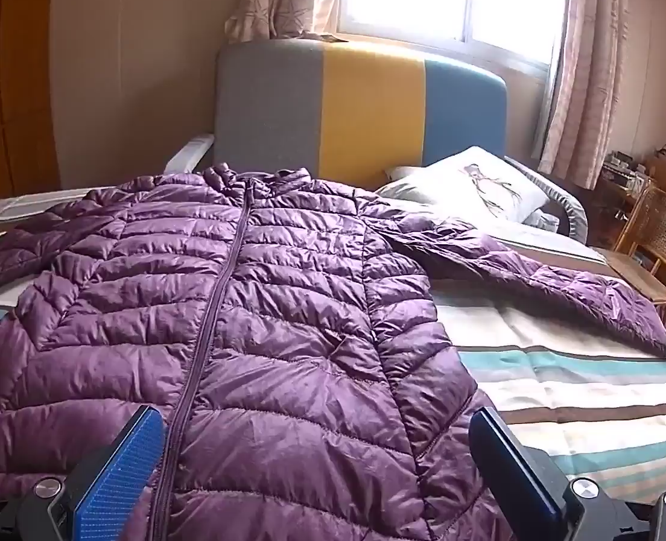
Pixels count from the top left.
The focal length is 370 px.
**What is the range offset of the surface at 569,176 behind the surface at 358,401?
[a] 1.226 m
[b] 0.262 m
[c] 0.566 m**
a

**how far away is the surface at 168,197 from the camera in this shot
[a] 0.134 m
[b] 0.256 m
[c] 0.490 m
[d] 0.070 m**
c

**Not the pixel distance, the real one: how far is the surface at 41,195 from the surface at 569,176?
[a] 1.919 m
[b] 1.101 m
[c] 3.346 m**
a

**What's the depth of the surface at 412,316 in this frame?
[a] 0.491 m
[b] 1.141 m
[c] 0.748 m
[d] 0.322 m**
d

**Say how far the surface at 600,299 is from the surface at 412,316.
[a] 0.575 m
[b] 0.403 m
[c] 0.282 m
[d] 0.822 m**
c

